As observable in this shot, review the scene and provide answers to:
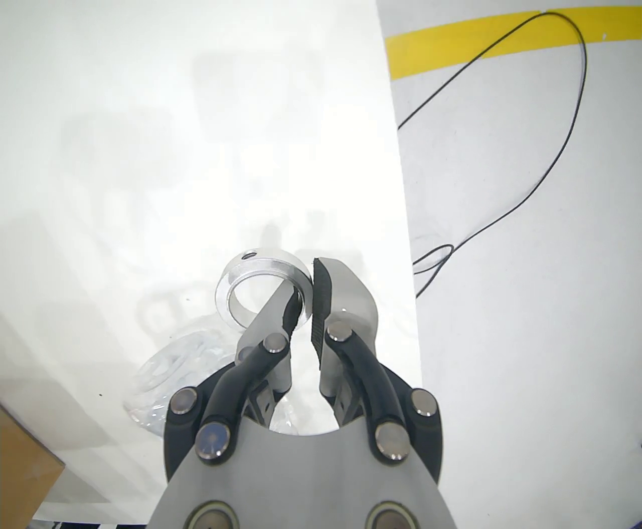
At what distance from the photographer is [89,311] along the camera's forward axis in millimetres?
176

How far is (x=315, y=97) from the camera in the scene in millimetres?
128

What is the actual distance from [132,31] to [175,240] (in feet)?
0.375

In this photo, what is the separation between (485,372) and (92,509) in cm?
118.5

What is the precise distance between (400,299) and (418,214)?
620mm

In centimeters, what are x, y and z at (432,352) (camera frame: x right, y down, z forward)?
(43.2, 32.6, 89.2)

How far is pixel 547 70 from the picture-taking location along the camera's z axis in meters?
0.599

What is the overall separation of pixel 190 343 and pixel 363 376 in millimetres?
154

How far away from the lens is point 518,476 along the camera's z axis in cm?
123.5

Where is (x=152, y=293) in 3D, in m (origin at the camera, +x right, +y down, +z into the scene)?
(-0.116, 0.021, 0.172)

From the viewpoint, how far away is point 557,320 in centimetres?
86.7

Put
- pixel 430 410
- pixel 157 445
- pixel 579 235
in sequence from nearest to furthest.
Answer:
pixel 430 410
pixel 157 445
pixel 579 235

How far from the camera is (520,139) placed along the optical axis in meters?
0.654

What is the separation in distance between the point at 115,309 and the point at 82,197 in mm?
83

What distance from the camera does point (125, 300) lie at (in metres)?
0.174

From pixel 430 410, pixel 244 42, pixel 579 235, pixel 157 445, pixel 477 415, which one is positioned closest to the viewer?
pixel 430 410

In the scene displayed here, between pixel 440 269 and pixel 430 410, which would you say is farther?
pixel 440 269

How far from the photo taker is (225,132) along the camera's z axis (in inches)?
5.23

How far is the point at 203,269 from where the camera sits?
0.543ft

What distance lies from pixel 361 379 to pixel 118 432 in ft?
0.994

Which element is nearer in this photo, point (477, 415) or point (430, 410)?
point (430, 410)

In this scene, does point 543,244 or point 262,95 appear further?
point 543,244

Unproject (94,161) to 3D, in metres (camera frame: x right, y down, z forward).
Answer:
(-0.130, -0.061, 0.136)
